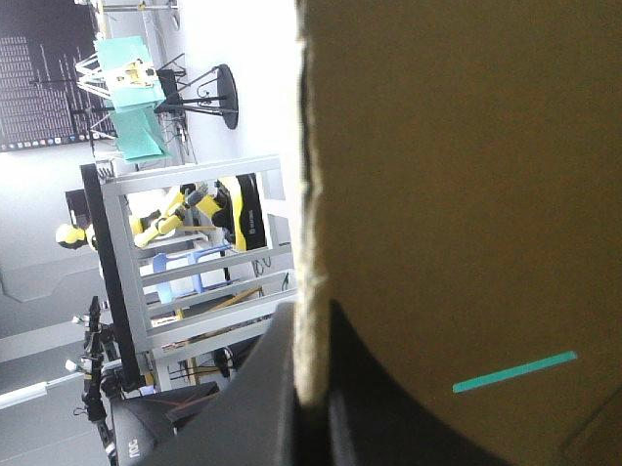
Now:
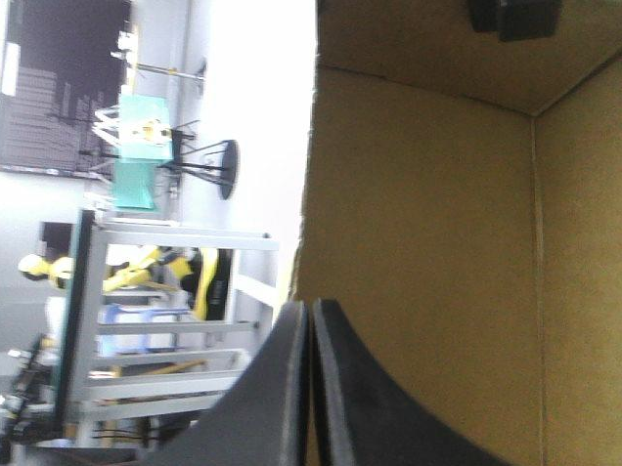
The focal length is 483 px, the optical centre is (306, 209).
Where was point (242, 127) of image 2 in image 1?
[228, 43]
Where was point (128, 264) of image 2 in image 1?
[159, 213]
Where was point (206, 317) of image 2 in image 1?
[247, 248]
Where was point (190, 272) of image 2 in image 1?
[218, 208]
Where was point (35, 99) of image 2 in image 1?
[14, 69]
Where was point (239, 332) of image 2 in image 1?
[283, 254]
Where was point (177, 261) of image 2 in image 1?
[203, 200]
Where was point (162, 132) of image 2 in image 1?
[147, 71]
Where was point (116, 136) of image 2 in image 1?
[104, 87]
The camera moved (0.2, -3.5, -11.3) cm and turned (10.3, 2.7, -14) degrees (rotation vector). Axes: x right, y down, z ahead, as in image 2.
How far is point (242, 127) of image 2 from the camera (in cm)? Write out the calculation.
Match in image 1: (228, 43)
Lens distortion: small
Without the rotation = (228, 43) rotated by (-10.3, -2.7, 14) degrees = (239, 118)
Parallax in y = 118 − 127 = -9 px, too small to triangulate
Depth by eye ≈ 334.6 cm
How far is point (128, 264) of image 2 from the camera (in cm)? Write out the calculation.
Match in image 1: (159, 213)
Lens distortion: small
Without the rotation = (159, 213) rotated by (-10.3, -2.7, 14) degrees = (125, 261)
Parallax in x = 125 − 128 = -3 px, too small to triangulate
Depth by eye ≈ 327.8 cm
